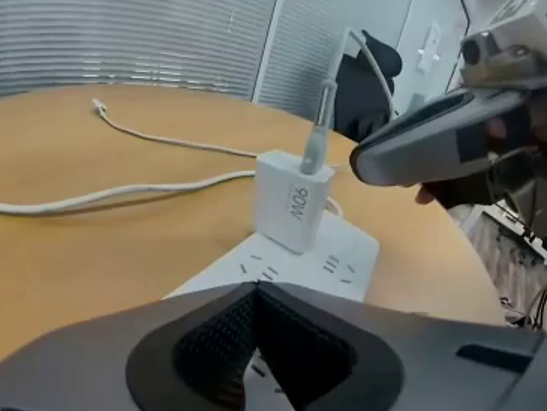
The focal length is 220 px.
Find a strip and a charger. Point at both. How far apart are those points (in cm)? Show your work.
Strip: at (334, 261), depth: about 15.4 cm
Charger: at (295, 198), depth: about 14.0 cm
Offset across the image: about 5.9 cm
Depth offset = 15.4 - 14.0 = 1.4 cm
Straight-line distance = sqrt(offset across the image^2 + depth offset^2) = sqrt(5.9^2 + 1.4^2) = 6.1 cm
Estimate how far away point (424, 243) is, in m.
0.25
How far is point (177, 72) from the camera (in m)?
0.75
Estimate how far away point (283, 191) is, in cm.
14.4
